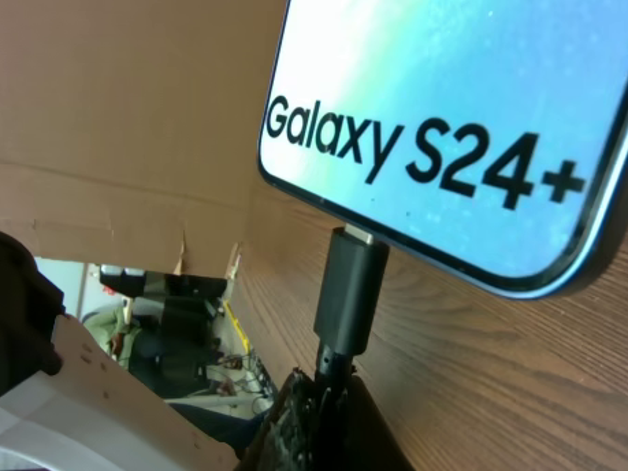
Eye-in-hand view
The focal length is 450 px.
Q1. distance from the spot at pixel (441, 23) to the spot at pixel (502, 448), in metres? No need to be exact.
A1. 0.32 metres

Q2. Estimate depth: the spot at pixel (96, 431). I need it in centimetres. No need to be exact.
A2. 26 centimetres

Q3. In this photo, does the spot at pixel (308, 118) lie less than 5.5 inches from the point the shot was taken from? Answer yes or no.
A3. yes

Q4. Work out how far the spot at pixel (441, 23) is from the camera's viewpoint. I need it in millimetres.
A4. 61 millimetres

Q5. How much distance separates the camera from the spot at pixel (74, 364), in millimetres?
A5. 248 millimetres

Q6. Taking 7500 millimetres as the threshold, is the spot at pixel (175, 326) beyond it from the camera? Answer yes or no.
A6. no

